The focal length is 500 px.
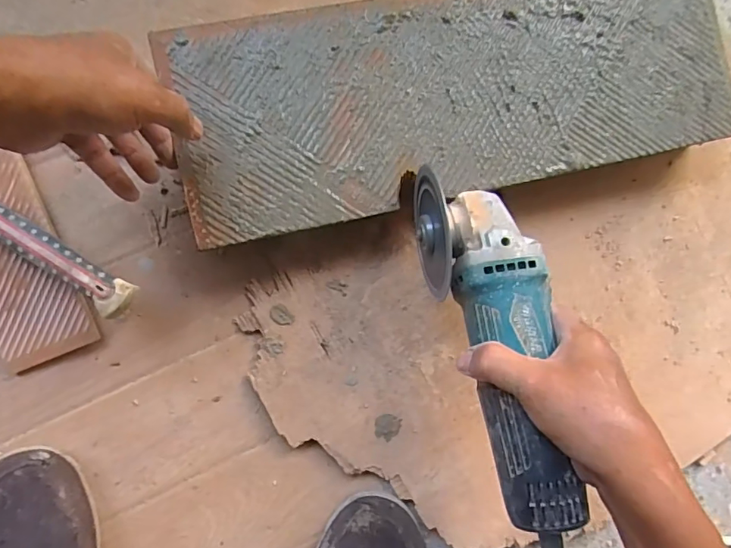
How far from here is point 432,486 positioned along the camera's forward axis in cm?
45.3

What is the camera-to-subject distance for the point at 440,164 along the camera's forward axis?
0.424 metres

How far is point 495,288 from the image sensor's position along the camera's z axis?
36.1 cm

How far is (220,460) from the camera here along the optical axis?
17.24 inches

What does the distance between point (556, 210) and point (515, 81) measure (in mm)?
129

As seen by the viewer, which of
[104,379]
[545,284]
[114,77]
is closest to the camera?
[114,77]

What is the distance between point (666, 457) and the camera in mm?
292

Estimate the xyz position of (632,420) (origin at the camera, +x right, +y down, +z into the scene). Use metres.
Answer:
(0.157, 0.087, 0.299)

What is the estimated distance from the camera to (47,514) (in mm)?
372

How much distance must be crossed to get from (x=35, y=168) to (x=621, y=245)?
54.0cm

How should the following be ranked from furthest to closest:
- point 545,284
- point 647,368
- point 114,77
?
point 647,368 → point 545,284 → point 114,77

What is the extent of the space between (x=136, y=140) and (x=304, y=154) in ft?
0.414

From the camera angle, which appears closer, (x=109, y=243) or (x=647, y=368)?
(x=109, y=243)

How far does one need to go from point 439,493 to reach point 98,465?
301 mm

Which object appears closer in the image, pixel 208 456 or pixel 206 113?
pixel 206 113

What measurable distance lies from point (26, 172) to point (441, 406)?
1.342 ft

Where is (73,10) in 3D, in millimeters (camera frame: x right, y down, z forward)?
(-245, -221, 422)

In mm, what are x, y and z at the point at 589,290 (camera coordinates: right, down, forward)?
(218, 16, 498)

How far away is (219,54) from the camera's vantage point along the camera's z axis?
0.401 meters

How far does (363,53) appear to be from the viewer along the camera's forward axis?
420 millimetres

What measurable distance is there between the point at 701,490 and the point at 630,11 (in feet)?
1.542

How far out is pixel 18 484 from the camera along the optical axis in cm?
37.6
